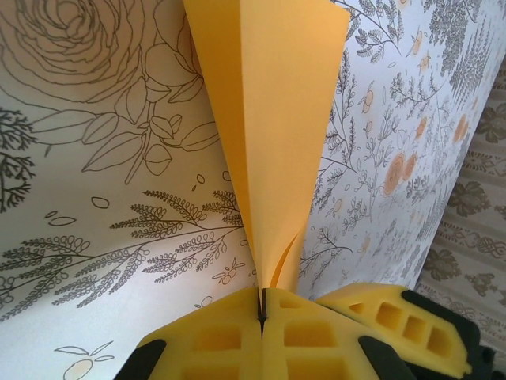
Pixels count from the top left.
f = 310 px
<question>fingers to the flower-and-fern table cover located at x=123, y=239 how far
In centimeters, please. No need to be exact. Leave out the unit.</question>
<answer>5</answer>
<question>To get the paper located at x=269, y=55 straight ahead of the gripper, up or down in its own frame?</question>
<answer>up</answer>
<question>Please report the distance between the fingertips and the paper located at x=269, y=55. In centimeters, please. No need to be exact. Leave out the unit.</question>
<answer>8</answer>
